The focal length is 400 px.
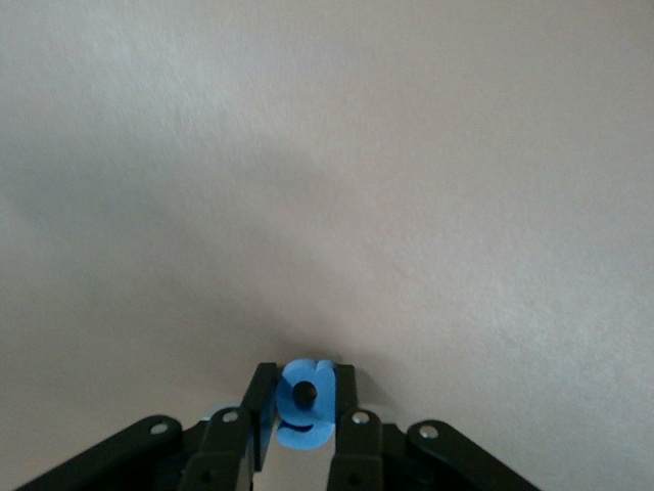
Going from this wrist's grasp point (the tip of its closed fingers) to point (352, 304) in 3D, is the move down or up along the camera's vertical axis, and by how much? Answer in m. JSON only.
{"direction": "up", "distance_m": 0.040}

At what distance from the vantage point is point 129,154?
162 millimetres

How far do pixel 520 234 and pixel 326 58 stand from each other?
0.104 m

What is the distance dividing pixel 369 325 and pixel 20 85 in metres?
0.175

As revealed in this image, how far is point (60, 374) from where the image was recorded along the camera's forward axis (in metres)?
0.166

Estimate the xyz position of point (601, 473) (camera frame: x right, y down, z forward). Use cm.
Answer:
(10.9, 8.9, 15.8)

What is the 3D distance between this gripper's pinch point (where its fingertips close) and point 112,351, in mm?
83

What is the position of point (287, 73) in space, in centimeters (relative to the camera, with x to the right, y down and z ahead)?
(-1.7, -7.1, 15.8)

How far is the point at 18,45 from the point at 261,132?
0.107 m

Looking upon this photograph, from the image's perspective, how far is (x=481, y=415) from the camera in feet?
0.521

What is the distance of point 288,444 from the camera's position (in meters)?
0.145

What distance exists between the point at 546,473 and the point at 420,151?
0.139 m

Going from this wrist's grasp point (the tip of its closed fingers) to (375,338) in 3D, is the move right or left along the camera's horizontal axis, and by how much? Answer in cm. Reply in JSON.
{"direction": "right", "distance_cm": 2.9}

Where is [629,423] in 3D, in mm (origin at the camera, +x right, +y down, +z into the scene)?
(119, 69, 156)

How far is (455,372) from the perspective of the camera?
0.521 feet

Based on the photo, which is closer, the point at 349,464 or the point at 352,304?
the point at 349,464

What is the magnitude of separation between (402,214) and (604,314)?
0.294 feet

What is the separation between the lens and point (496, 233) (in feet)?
0.514

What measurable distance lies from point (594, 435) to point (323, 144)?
0.159 metres

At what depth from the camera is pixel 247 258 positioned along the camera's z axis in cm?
16.1

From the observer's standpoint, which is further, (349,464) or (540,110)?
(540,110)

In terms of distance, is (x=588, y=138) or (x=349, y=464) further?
(x=588, y=138)

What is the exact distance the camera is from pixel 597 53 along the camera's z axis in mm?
154

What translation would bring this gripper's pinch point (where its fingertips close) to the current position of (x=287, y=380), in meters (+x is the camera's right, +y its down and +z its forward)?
(-0.005, -0.015, -0.020)

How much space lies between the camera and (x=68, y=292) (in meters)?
0.164
